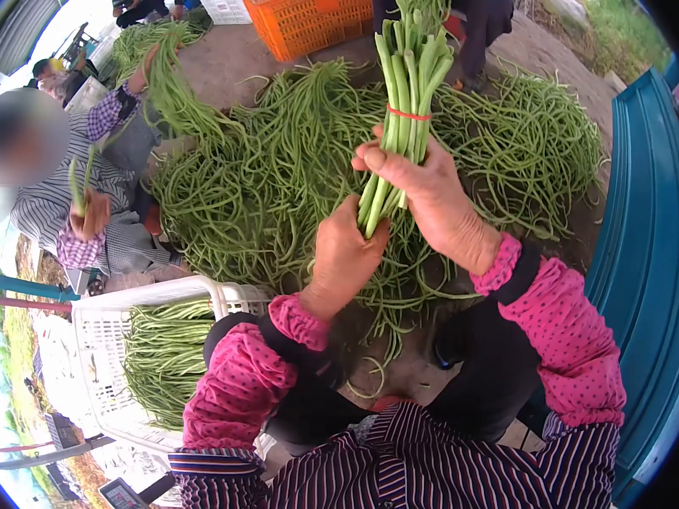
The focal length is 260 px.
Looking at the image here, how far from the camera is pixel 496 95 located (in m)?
0.703

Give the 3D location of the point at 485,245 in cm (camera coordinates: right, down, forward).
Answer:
(12.3, -0.7, 19.6)

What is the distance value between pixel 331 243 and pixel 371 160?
9.9cm

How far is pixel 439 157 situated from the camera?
0.206 meters

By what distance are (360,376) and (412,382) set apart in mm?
144

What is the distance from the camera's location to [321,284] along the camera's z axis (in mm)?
257

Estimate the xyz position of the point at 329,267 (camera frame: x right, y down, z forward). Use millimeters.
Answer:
(-9, 13, 258)

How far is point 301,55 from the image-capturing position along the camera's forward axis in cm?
83.0

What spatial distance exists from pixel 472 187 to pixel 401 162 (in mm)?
649

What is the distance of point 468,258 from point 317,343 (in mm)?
167

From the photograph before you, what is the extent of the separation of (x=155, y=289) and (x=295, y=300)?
0.395m

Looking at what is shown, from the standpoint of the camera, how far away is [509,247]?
0.188 metres

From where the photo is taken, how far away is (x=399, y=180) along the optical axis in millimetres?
187

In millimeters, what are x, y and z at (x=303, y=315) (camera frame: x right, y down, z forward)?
(-35, 59, 246)

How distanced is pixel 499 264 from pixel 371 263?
0.416 ft

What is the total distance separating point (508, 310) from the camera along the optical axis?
0.701 feet

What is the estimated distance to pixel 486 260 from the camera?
0.654ft

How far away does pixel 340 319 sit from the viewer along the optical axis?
679 mm
